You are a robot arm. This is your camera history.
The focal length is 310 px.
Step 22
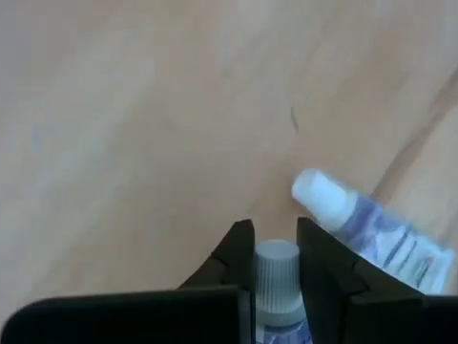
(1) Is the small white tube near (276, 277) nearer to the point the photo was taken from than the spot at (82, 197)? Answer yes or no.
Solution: Yes
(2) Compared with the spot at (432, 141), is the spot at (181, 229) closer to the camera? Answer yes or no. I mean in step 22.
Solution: Yes
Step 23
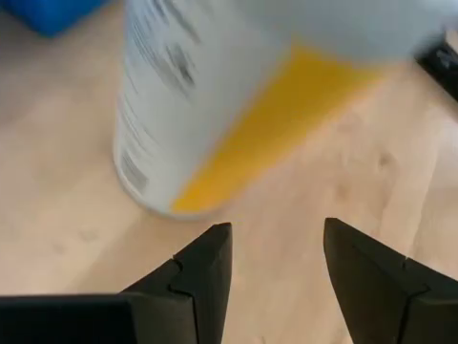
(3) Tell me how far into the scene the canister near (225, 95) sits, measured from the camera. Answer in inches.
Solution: ~3.9 in
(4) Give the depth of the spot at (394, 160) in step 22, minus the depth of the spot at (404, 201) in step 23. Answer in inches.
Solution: -7.1 in
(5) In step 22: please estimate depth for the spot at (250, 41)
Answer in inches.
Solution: ~5.5 in
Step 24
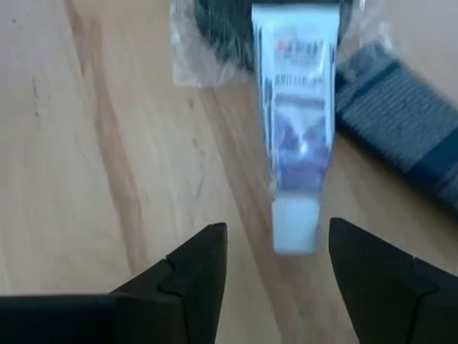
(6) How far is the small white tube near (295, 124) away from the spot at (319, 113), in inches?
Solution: ~0.4 in
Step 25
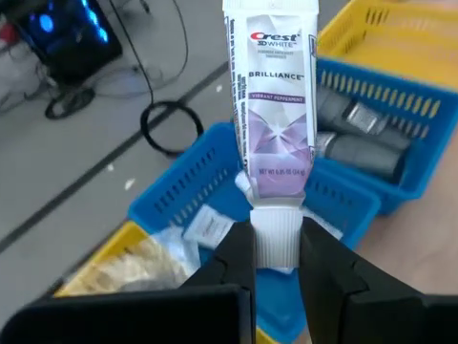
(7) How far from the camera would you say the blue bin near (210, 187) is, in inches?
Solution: ~11.2 in
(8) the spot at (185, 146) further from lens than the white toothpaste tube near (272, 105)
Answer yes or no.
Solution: Yes
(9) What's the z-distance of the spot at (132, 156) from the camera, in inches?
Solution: ~62.1 in
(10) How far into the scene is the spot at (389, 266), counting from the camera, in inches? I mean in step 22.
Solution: ~5.3 in
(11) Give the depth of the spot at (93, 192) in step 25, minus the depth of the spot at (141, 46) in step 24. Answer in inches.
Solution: 53.4 in
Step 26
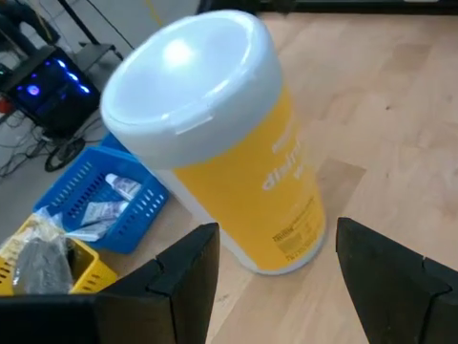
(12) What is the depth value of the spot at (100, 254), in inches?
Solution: ~15.7 in
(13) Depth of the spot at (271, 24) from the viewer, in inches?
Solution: ~22.7 in
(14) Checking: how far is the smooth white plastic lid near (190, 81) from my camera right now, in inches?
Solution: ~6.0 in
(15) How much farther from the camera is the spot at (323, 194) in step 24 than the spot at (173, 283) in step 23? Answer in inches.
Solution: 2.2 in
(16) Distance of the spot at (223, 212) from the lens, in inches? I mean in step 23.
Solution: ~9.9 in
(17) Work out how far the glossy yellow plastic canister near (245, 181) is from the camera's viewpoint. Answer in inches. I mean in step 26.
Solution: ~7.3 in
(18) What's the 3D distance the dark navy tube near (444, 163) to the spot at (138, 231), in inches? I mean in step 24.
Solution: ~4.5 in
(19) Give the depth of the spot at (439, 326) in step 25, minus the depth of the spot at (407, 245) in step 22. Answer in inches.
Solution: -4.1 in
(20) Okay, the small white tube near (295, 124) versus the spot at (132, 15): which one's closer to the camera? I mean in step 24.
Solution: The small white tube near (295, 124)
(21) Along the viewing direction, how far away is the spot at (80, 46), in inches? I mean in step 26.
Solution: ~124.3 in
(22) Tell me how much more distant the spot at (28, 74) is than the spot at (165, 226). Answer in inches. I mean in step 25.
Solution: ~82.2 in
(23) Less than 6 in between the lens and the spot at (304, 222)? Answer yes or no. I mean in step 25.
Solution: Yes
